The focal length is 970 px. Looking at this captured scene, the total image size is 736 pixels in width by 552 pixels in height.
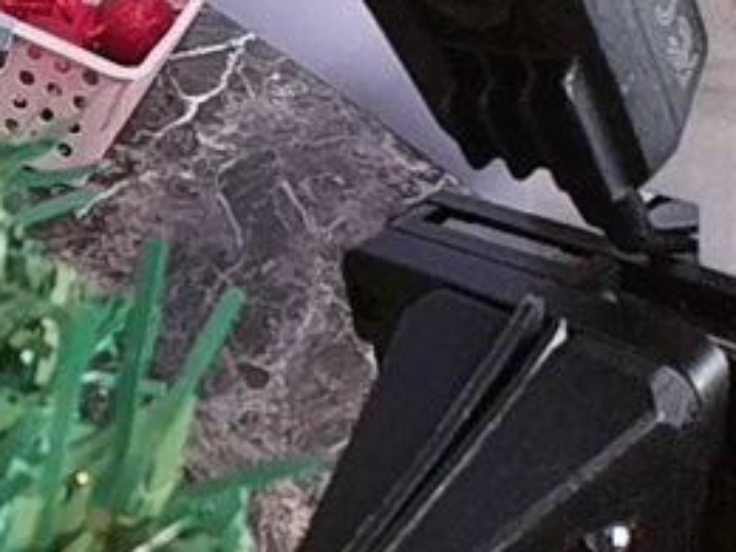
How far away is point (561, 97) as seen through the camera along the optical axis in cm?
10.7

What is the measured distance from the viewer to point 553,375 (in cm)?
13.0

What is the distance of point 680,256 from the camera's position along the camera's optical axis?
0.149 m

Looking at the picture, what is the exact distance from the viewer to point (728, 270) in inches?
5.68

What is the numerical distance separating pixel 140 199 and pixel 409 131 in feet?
1.031

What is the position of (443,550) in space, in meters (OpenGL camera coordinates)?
(0.010, -0.034, -0.119)

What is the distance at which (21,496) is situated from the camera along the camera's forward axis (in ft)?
0.241

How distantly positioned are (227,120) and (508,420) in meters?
0.492

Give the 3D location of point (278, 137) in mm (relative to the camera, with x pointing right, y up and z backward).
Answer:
(-55, 88, -611)

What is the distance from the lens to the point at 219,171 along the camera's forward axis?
1.821 feet

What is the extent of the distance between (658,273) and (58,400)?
0.096 m

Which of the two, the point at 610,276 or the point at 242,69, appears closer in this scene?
the point at 610,276

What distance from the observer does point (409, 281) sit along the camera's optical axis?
0.530 ft

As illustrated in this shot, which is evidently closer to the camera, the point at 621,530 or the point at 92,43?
the point at 621,530

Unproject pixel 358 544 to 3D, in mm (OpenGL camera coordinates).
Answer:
(-1, -35, -124)

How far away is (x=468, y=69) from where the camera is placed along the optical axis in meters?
0.119

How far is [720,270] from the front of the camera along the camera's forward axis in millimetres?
144

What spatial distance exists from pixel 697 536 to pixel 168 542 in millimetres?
92

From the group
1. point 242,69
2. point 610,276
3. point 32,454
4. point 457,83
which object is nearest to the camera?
point 32,454

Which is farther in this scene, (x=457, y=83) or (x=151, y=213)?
(x=151, y=213)

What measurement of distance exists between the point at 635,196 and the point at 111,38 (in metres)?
0.462

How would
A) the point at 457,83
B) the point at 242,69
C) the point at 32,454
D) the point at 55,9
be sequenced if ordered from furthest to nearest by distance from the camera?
the point at 242,69 > the point at 55,9 > the point at 457,83 > the point at 32,454

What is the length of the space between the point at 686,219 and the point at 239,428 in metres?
0.307
